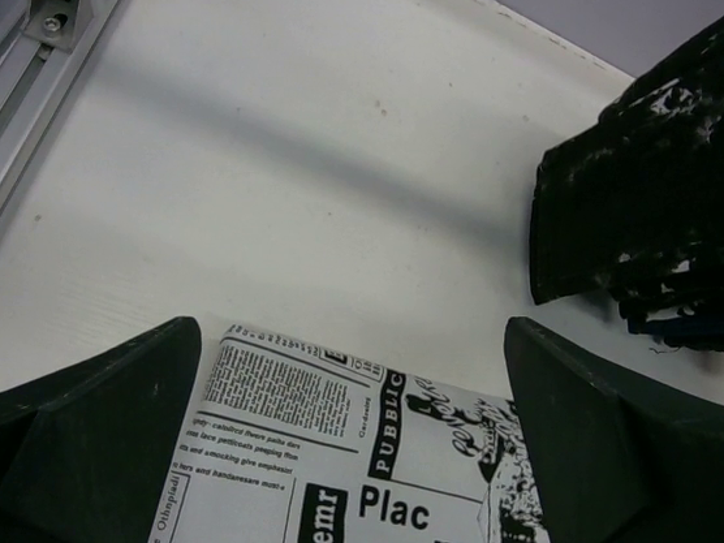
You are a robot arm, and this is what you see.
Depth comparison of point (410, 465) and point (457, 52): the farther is point (457, 52).
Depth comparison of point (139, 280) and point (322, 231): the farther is point (322, 231).
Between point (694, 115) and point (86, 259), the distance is 444 millimeters.
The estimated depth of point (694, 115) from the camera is 349 millimeters.
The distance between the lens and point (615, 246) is 378 millimeters.
